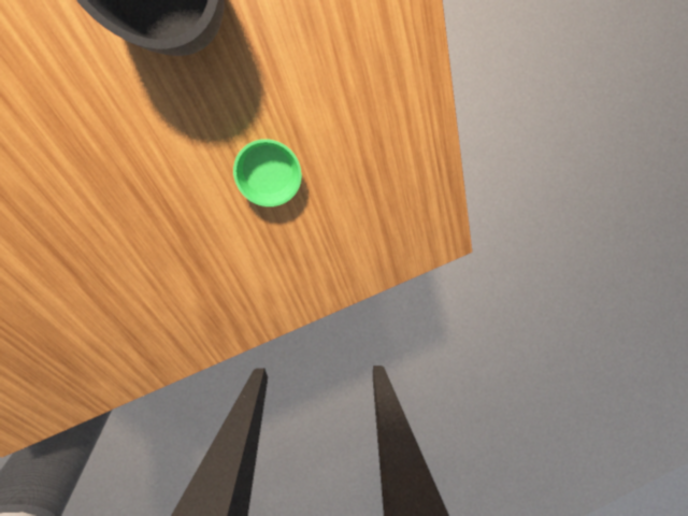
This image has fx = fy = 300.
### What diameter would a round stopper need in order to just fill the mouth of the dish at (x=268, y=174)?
approx. 5.2 cm

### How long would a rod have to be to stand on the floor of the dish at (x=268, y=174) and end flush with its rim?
approx. 1.8 cm

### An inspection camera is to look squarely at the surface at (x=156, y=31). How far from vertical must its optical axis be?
approx. 0 deg

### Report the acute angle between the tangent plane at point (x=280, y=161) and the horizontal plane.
approx. 0 deg

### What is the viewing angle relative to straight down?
approx. 30 deg

